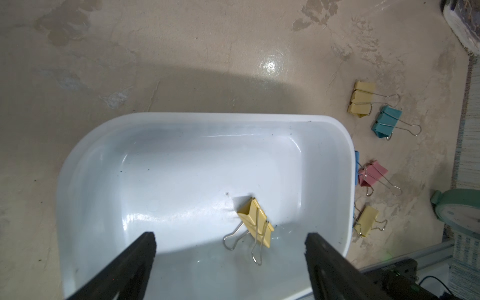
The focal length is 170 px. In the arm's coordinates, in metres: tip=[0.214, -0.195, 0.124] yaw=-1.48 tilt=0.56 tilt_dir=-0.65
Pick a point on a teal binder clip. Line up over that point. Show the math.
Teal binder clip: at (389, 117)
Where the gripper would land: (198, 189)
Gap right in the image ≈ 0.345 m
Gap up in the image ≈ 0.084 m
Image right, in the arm's axes = (cos(yaw), sin(yaw)) = (cos(-1.48), sin(-1.48)) = (0.091, -0.996)
Image up, in the arm's axes = (-sin(yaw), cos(yaw)) = (0.996, 0.091)
Move = gap right × image right + gap up × image up = 0.345 × (0.091, -0.996) + 0.084 × (0.996, 0.091) = (0.115, -0.336) m
New position = tip + move = (0.214, -0.195) + (0.115, -0.336) = (0.329, -0.531) m
Distance to move = √(0.115² + (-0.336)²) = 0.355 m
Lined up before moving (within 0.02 m)? 0.355 ≥ 0.02, so no
